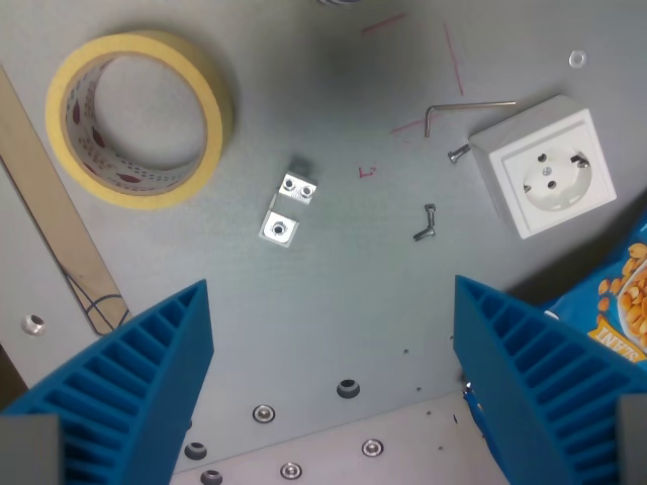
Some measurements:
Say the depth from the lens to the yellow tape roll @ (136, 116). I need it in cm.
The camera is 39.0 cm from the yellow tape roll @ (136, 116).
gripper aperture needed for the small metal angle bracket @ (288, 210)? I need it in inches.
I'd put it at 0.8 in.
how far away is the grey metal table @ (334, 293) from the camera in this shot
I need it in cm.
44.0 cm from the camera.
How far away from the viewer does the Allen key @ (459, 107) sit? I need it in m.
About 0.392 m.
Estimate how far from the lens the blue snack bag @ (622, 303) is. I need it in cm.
It's 40.3 cm away.
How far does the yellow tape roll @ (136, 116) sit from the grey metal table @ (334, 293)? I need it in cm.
Around 17.9 cm, point to point.
